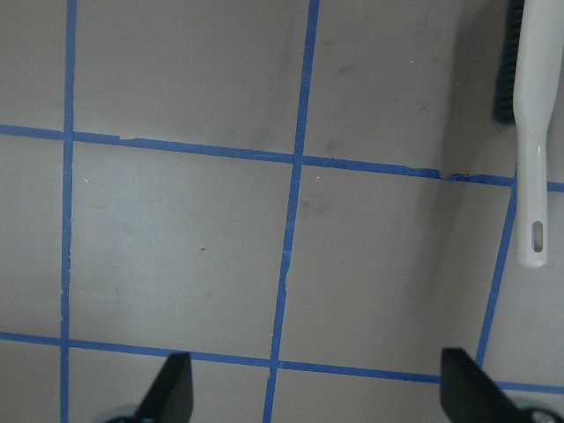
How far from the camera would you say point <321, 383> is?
48.2 cm
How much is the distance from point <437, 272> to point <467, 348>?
10.1 cm
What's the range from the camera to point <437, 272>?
45.6 cm
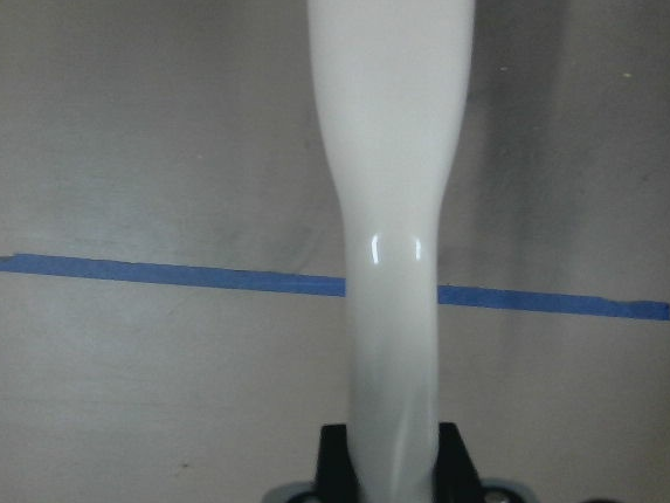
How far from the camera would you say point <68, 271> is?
26.4 cm
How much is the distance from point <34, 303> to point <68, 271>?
2.5 cm
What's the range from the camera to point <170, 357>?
27.7 cm
